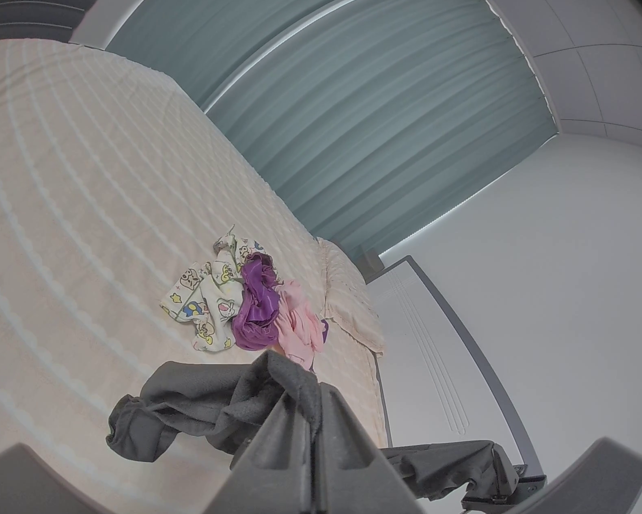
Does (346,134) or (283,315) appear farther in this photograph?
(346,134)

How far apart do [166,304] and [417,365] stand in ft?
2.937

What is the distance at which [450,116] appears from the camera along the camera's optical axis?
1.296 m

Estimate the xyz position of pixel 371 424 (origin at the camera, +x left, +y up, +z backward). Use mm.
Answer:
(-186, -580, -592)

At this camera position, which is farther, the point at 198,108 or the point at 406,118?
the point at 406,118

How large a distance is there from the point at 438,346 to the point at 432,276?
48.9 centimetres

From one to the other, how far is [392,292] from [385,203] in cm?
74.6

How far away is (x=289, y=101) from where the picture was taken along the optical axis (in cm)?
130.8

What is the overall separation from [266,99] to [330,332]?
1.575m

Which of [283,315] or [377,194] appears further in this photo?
[377,194]

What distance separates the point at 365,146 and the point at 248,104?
89.3 cm

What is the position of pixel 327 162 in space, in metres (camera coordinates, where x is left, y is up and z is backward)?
(-0.049, 0.695, -1.493)

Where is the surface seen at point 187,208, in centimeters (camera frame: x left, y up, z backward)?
(35.2, 13.6, -49.6)

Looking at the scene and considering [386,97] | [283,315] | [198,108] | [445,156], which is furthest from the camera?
[445,156]

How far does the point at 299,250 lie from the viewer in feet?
3.228

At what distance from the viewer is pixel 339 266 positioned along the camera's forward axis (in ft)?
3.665

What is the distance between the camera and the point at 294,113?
1.344 m

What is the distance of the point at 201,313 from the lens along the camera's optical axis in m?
0.330

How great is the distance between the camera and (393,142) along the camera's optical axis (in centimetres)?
141.4

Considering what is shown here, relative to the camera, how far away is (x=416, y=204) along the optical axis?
1619 millimetres

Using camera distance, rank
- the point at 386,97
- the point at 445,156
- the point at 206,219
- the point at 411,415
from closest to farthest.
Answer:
1. the point at 206,219
2. the point at 411,415
3. the point at 386,97
4. the point at 445,156

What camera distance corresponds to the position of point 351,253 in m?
1.834

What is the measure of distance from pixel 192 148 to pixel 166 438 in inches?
35.25
